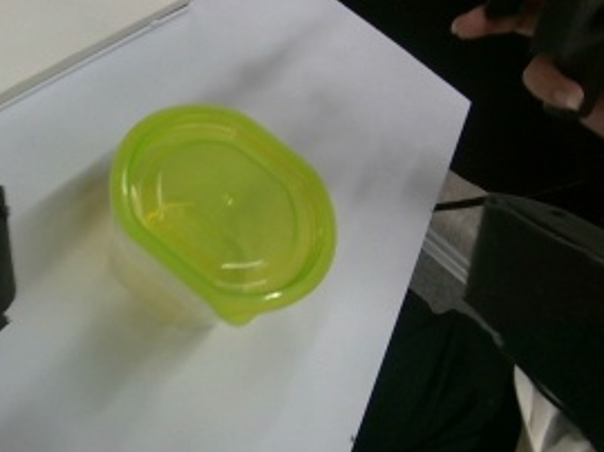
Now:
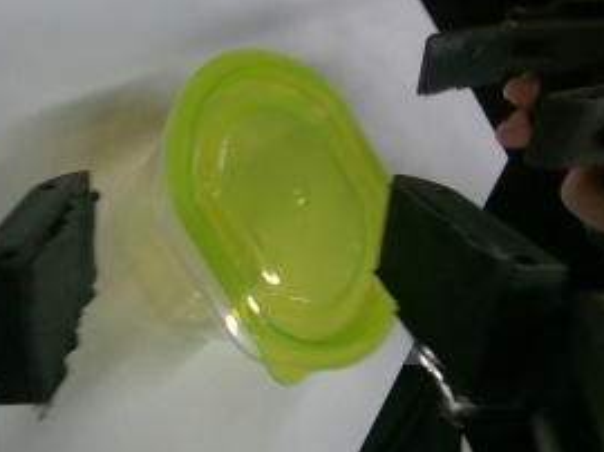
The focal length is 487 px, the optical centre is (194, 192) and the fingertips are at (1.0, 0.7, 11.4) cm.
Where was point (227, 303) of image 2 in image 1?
[188, 290]
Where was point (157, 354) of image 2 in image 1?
[173, 348]
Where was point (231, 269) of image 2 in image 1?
[183, 265]
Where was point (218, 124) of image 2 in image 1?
[150, 168]
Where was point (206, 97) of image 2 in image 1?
[134, 154]
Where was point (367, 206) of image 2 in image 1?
[289, 183]
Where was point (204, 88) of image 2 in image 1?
[130, 149]
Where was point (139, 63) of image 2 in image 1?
[102, 144]
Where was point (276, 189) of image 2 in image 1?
[206, 196]
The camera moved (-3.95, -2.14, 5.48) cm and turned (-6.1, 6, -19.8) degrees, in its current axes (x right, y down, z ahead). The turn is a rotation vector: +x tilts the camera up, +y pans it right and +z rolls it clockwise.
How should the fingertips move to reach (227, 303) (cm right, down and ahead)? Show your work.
Same point in image 1: (188, 290)
Lens distortion: small
Corrected for the turn = (188, 290) rotated by (6.1, -6, 19.8) degrees = (114, 222)
Disparity in x = 114 - 227 = -113 px
Pixels from centre = 114 - 194 = -80 px
Depth = (focal length × move right - pixels from centre × move ahead) / disparity = (487 × (-3.95) - (-80) × 5.48) / (-113) = (-1923.65 - (-438.4)) / (-113) = -1485.25 / (-113) = 13.1 cm
Right of the camera = (x - centre x) × depth / focal length = (227 - 194) × 13.1 / 487 = 0.9 cm
Down from the camera = (y - centre y) × depth / focal length = (303 - 192) × 13.1 / 487 = 3.0 cm
Offset = (right, down, depth) - fingertips = (0.9, 3.0, 13.1) - (1.0, 0.7, 11.4) = (-0.1, 2.3, 1.7) cm
Is that point where the fingertips would close? no
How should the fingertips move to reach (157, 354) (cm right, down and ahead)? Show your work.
Same point in image 1: (173, 348)
Lens distortion: small
Corrected for the turn = (173, 348) rotated by (6.1, -6, 19.8) degrees = (81, 271)
Disparity in y = 271 - 354 = -83 px
Pixels from centre = 271 - 192 = 79 px
Depth = (focal length × move down - pixels from centre × move ahead) / disparity = (487 × (-2.14) - 79 × 5.48) / (-83) = (-1042.18 - 432.92) / (-83) = -1475.1 / (-83) = 17.8 cm
Right of the camera = (x - centre x) × depth / focal length = (157 - 194) × 17.8 / 487 = -1.4 cm
Down from the camera = (y - centre y) × depth / focal length = (354 - 192) × 17.8 / 487 = 5.9 cm
Offset = (right, down, depth) - fingertips = (-1.4, 5.9, 17.8) - (1.0, 0.7, 11.4) = (-2.4, 5.2, 6.4) cm
Is that point where the fingertips would close? no
